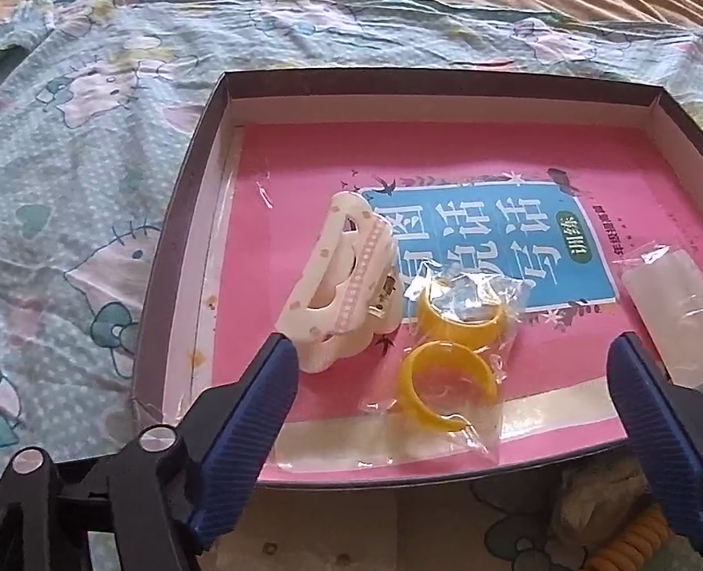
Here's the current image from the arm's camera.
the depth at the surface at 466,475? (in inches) 5.4
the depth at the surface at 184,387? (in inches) 7.4
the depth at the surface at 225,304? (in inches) 8.6
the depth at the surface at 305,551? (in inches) 6.1
